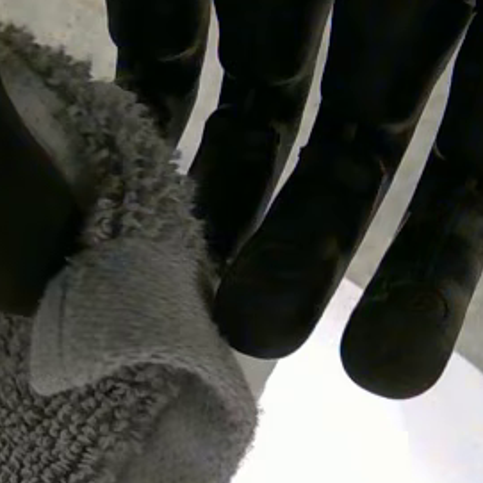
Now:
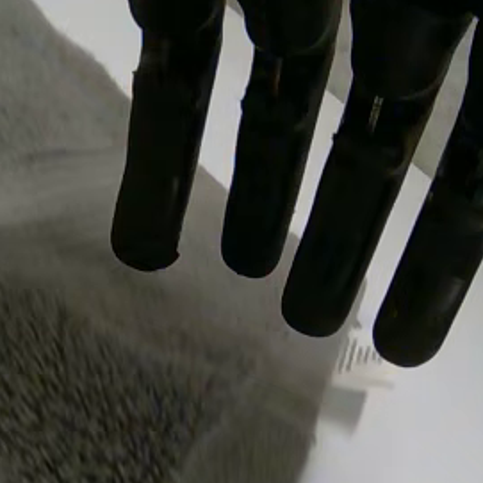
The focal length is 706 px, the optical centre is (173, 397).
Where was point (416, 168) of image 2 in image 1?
hidden
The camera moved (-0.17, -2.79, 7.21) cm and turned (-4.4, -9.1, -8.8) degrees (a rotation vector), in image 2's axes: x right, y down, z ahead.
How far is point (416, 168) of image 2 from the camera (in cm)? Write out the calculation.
In image 1: hidden, so can't triangulate
Estimated depth ≈ 58.6 cm
